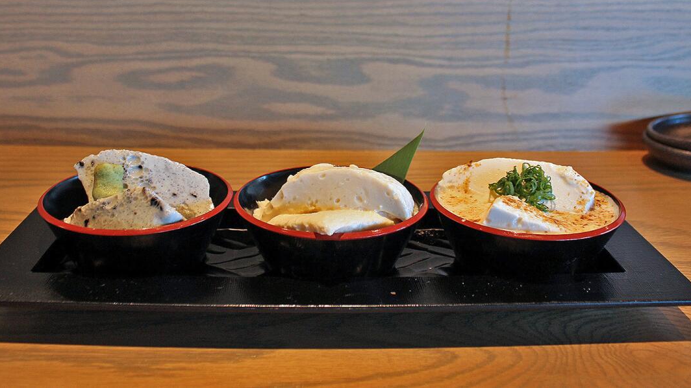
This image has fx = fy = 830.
Q: Held next to each other, which is bigger, the green onion garnish or the tofu at 338,193? Answer in a sentence.
A: Size-wise, of the green onion garnish and the tofu at 338,193, the bigger one is the tofu.
Q: What's the camera's distance to the black rectangular tray? No need to be exact. Answer in a sentence.
A: Along the camera's viewing axis, the black rectangular tray is 41 centimetres out.
